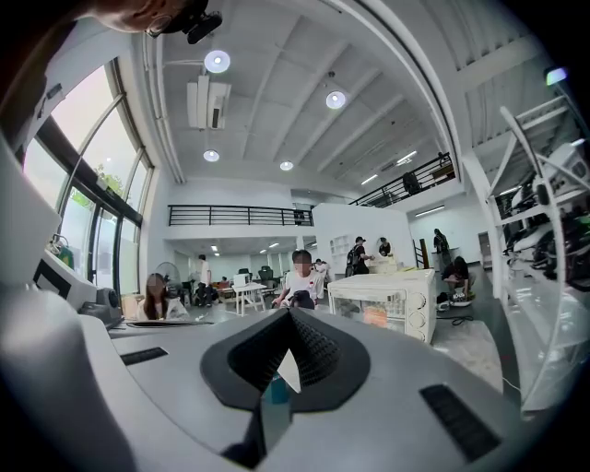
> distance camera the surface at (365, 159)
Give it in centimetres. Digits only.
525.4
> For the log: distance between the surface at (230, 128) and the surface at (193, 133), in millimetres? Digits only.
1195
